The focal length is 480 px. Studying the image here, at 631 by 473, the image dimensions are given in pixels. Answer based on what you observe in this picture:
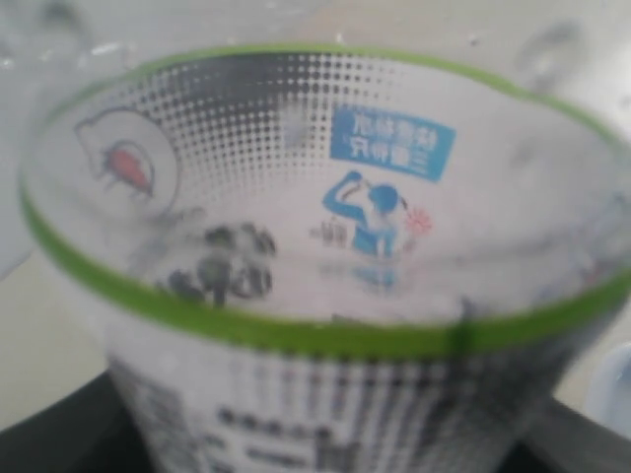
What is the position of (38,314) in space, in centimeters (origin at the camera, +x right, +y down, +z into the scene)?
(-14.5, 5.3, 25.8)

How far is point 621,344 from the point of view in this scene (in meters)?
0.167

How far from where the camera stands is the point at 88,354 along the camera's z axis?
229 mm

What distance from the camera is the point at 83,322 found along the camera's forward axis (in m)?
0.246

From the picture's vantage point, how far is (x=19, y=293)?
27.6 centimetres

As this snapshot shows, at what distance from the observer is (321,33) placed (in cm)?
48.3

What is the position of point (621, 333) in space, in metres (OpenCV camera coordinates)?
(0.109, 0.042, 0.173)

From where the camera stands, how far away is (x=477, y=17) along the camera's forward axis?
0.428 meters

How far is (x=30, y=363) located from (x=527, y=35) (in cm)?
39.6

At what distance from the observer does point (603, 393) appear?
0.157 metres

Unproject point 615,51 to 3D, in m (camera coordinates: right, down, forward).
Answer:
(0.208, -0.112, 0.337)

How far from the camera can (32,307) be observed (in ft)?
0.865

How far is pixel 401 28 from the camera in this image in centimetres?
44.9
